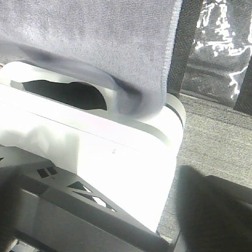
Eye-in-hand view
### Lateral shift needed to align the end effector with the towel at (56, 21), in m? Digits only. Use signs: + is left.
0.034

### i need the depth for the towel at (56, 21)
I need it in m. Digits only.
0.277

